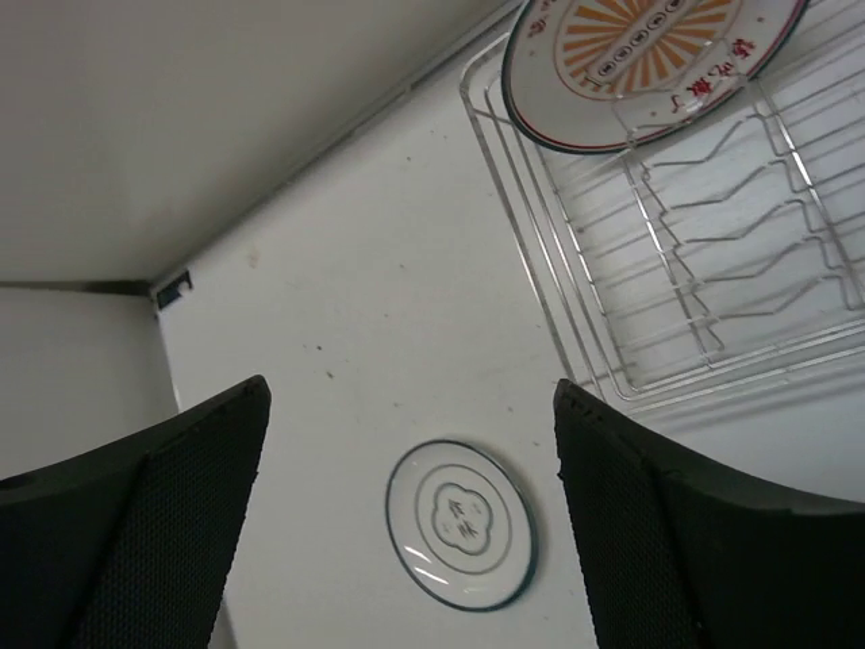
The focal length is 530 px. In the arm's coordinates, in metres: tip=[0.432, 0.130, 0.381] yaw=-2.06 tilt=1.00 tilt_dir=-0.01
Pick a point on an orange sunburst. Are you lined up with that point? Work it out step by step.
Orange sunburst: pixel (649, 54)
Where the gripper would land, going straight down: (678, 340)
Gap right in the picture ≈ -0.010 m
Gap up in the picture ≈ 0.212 m
Picture right, in the arm's axes = (cos(yaw), sin(yaw)) = (cos(-2.06), sin(-2.06)) = (-0.470, -0.883)
Picture up, in the arm's axes = (-sin(yaw), cos(yaw)) = (0.883, -0.470)
Move = gap right × picture right + gap up × picture up = -0.010 × (-0.470, -0.883) + 0.212 × (0.883, -0.470) = (0.192, -0.091) m
New position = tip + move = (0.432, 0.130) + (0.192, -0.091) = (0.624, 0.039) m
Length of the move = √(0.192² + (-0.091)²) = 0.212 m
Lined up (within 0.02 m)? 0.212 ≥ 0.02, so no
